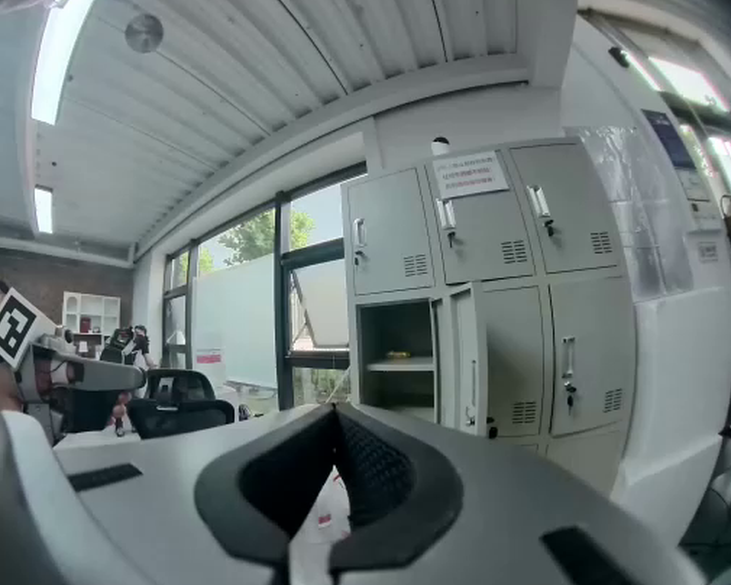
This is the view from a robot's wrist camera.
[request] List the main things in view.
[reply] Lockers, windows, an office chair, ceiling lights, a white shelf, a black-and-white marker, gripper fingers
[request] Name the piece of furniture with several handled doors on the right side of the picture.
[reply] It is a grey metal locker cabinet.
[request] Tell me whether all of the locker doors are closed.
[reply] No, one of the locker doors is open.
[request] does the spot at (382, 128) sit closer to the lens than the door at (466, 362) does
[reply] Nope
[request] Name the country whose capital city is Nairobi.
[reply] Nairobi is the capital of Kenya.
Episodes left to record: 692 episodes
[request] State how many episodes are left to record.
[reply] 692 episodes
